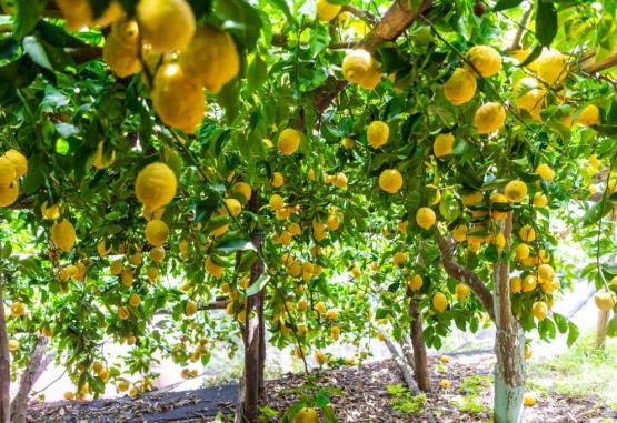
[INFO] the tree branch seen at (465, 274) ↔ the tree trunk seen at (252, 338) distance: 1.22 m
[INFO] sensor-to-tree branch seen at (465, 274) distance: 4.19 m
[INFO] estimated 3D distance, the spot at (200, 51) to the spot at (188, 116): 0.17 m
